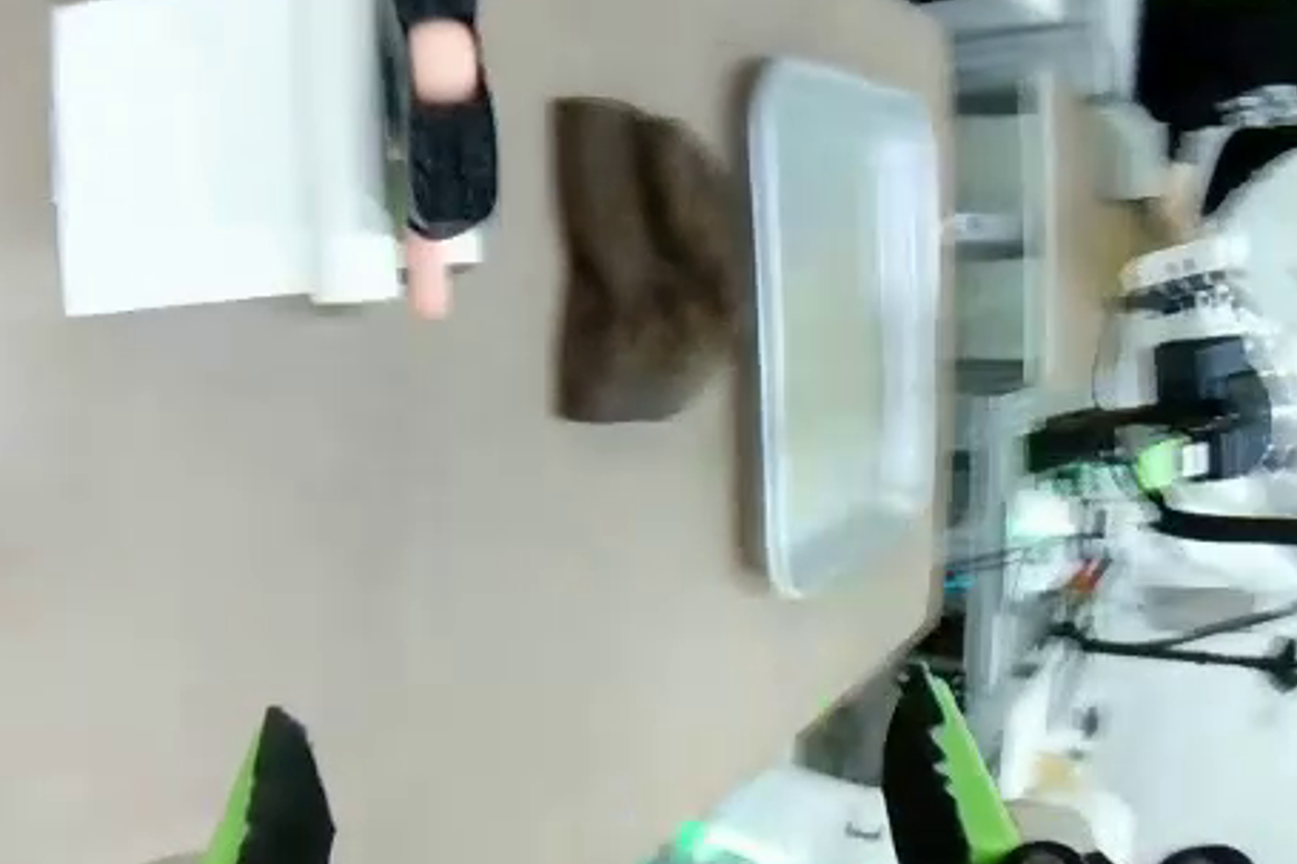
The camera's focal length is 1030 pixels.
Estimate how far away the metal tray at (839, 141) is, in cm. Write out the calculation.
True span ≈ 37.3 cm
Opposite edges: (845, 72), (845, 574)
Apparent span = 574 − 72 = 502 px
Depth = focal length × true span / apparent span = 1030 × 37.3 / 502 = 76.5 cm
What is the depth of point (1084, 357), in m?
2.15
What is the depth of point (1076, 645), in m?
2.30
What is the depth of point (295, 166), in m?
0.29
